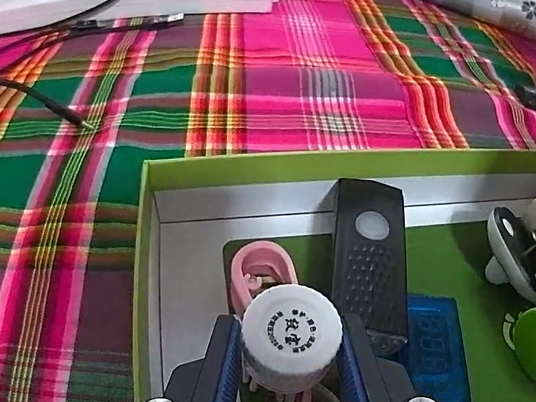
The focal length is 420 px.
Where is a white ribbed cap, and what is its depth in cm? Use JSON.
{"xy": [292, 329], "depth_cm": 10.9}
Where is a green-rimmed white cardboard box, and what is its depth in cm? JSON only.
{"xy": [201, 205], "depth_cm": 16.4}
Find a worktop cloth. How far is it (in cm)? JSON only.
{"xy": [17, 341], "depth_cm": 13.0}
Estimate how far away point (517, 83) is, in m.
0.29
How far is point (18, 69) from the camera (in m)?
0.24
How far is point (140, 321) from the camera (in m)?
0.11
